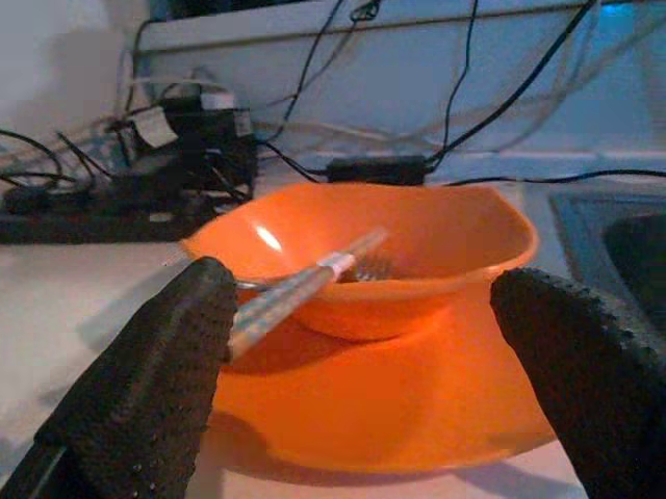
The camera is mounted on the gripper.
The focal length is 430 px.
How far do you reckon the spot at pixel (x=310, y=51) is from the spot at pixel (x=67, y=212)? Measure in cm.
Roughly 36.5cm
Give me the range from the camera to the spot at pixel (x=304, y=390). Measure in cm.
Roughly 19.5cm
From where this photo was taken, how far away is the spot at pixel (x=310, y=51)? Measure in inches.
Roughly 22.3in
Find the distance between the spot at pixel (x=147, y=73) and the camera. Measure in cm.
Roughly 69.1cm
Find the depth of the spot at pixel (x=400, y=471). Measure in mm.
Roughly 146mm
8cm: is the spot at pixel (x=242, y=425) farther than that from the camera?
Yes
